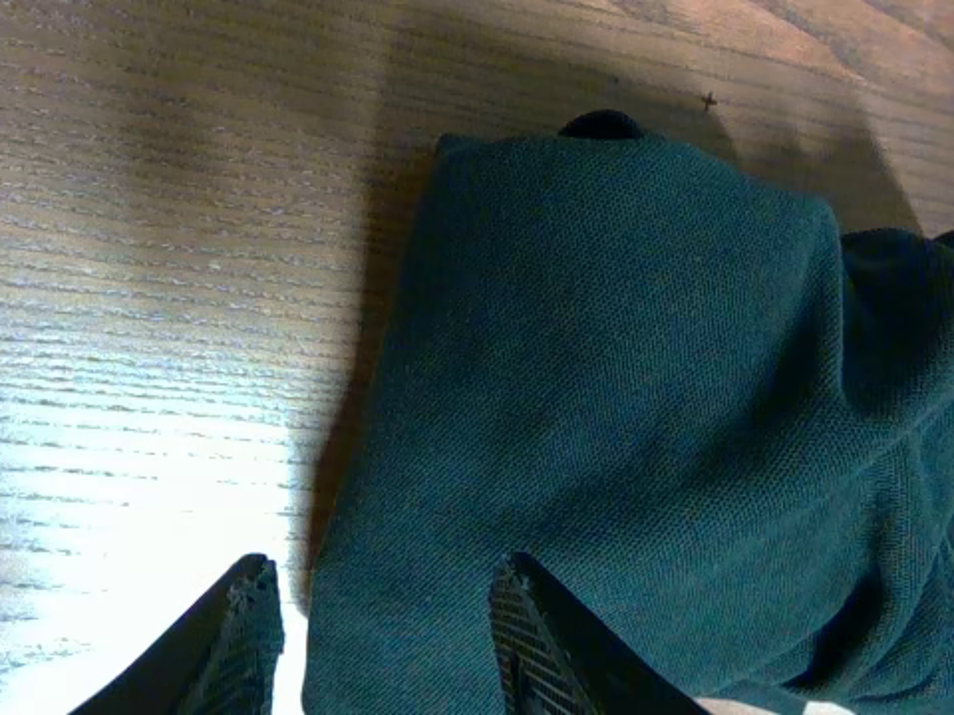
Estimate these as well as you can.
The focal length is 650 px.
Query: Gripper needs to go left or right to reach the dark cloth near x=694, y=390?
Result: right
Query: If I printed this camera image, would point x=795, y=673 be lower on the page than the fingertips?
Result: yes
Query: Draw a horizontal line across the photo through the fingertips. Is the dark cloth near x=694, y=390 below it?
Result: no
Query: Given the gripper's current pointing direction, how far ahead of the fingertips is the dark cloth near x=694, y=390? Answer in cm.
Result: 6.3
